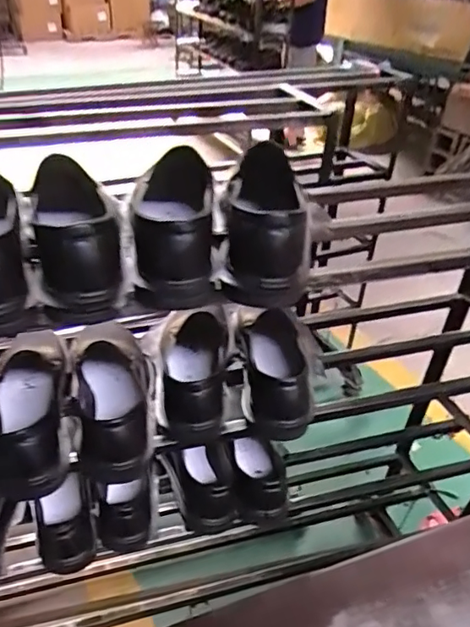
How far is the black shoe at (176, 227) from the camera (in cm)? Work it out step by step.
Edge pixels: (173, 147), (173, 309)
Physical span across the line of sight ≈ 17.8 cm
Span in pixels = 309 - 147 = 162 px
Focal length ≈ 530 px
Depth = focal length * physical span / span in pixels = 530 * 17.8 / 162 = 58.2 cm
